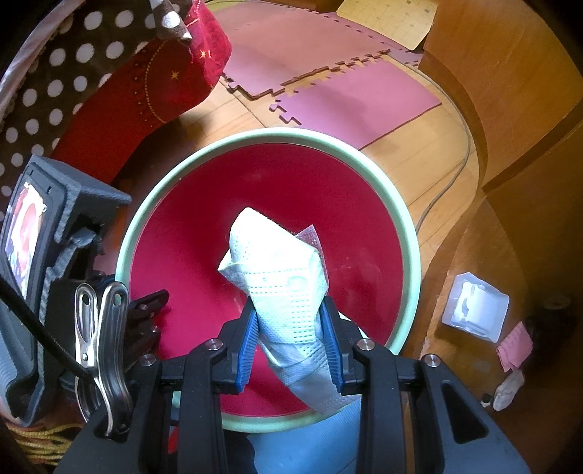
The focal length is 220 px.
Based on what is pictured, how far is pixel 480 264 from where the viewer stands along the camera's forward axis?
254 millimetres

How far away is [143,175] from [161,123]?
203mm

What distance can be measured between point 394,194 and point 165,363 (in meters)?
0.17

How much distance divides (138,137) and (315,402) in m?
0.46

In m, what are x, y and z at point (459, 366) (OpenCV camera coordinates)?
(0.251, 0.186, 0.224)

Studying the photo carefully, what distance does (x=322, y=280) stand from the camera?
114 millimetres

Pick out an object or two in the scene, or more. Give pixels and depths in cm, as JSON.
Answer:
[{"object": "bucket", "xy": [414, 255], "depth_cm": 14.0}, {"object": "wooden floor", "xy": [419, 160], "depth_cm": 42.2}, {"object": "crumpled mask", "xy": [280, 288], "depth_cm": 10.6}]

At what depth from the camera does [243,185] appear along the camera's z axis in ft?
0.67

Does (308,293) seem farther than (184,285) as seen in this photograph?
No

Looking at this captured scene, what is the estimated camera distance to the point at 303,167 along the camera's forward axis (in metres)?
0.18

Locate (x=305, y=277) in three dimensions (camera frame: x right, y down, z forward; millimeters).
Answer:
(6, 16, 105)

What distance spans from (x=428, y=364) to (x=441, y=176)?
49.5cm

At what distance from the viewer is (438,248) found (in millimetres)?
380

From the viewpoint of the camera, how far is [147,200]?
0.16m

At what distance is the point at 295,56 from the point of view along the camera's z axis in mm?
512

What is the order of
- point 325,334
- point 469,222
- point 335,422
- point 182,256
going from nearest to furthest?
point 325,334, point 182,256, point 469,222, point 335,422

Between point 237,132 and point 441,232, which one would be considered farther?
point 237,132

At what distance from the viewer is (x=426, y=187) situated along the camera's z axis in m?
0.41
